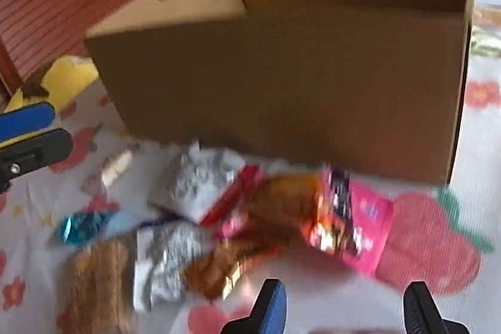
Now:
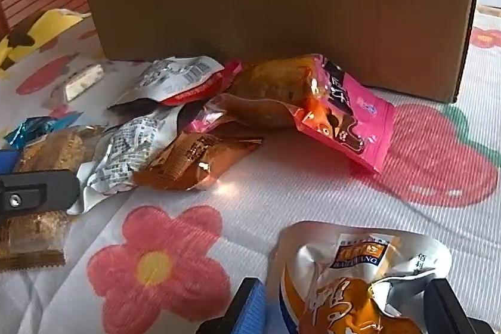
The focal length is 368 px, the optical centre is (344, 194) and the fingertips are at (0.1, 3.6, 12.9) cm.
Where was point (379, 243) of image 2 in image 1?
out of view
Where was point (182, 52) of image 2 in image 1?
[205, 139]
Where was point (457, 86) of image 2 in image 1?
[450, 170]
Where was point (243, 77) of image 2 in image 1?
[262, 192]
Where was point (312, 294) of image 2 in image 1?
out of view
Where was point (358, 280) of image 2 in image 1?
out of view
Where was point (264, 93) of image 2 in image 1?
[280, 208]
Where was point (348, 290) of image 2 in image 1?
out of view
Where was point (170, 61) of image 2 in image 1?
[197, 161]
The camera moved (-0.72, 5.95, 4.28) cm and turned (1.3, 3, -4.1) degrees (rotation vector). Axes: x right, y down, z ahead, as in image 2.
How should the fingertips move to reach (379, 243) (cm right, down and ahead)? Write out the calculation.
Same point in image 1: out of view, so can't triangulate
Estimated depth ≈ 12.2 cm
Right of the camera = (x - centre x) * depth / focal length = (379 - 344) * 12.2 / 368 = 1.2 cm
Down from the camera = (y - centre y) * depth / focal length = (243 - 194) * 12.2 / 368 = 1.6 cm
Offset = (right, down, depth) - fingertips = (1.2, 1.6, 12.2) - (0.1, 3.6, 12.9) = (1.1, -2.0, -0.7) cm
Would the fingertips close on that exact spot? no
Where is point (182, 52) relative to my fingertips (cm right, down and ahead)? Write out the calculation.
Same point in image 1: (205, 139)
Lens distortion: too large to triangulate
Estimated depth ≈ 24.1 cm
Right of the camera ≈ -12.0 cm
Down from the camera ≈ -10.6 cm
Offset = (right, down, depth) - fingertips = (-12.0, -10.6, 24.1) - (0.1, 3.6, 12.9) = (-12.1, -14.2, 11.2) cm
Would the fingertips close on that exact spot? no
